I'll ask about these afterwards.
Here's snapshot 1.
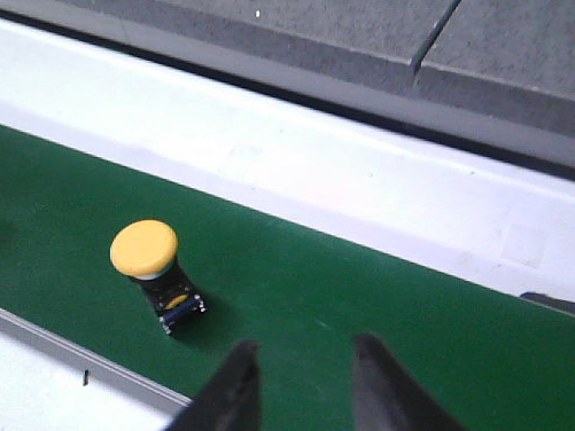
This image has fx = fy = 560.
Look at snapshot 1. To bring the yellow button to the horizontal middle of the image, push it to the right.
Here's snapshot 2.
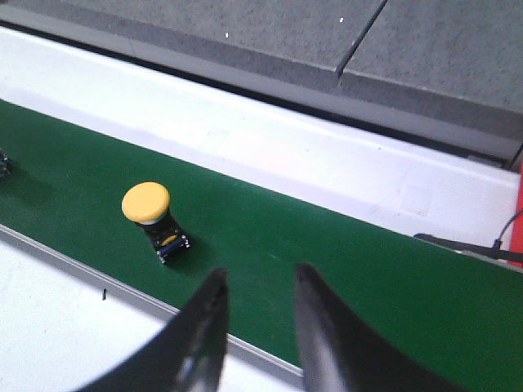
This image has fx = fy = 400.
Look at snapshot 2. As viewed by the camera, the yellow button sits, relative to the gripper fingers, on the left.
